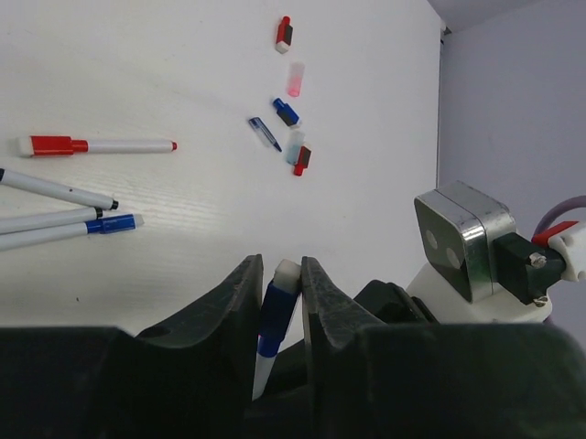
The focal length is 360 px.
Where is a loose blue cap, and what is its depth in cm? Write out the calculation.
Pixel: (287, 112)
Edge pixels: (274, 99), (296, 125)
Apparent size = sqrt((296 - 274)**2 + (125 - 99)**2) = 34 px
Actual size ~ 3.7 cm
Distance from the camera = focal length * actual size / apparent size = 360 * 3.7 / 34 = 39.2 cm
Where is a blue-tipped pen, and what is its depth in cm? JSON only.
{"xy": [69, 229], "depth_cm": 24.5}
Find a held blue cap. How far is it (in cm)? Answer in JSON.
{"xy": [276, 315], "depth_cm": 13.8}
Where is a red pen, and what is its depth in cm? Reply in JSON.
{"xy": [92, 145], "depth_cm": 26.0}
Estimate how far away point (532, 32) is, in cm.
67.4
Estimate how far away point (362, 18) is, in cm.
52.4
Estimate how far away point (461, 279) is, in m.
0.15
